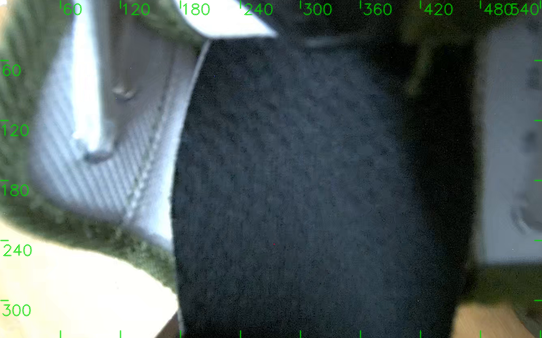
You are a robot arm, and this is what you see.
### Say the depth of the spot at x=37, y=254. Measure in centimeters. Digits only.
16.6

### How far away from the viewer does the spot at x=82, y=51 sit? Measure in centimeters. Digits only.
5.1

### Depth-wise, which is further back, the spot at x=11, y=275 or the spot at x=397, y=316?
spot at x=11, y=275

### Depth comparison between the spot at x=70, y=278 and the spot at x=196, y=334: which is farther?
spot at x=70, y=278

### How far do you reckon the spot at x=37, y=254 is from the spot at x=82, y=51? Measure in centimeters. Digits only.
16.4

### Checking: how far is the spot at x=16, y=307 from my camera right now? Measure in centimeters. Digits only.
16.9

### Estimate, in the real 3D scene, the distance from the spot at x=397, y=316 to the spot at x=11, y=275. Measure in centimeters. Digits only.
20.7

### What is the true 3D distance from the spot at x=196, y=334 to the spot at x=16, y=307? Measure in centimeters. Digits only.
16.6

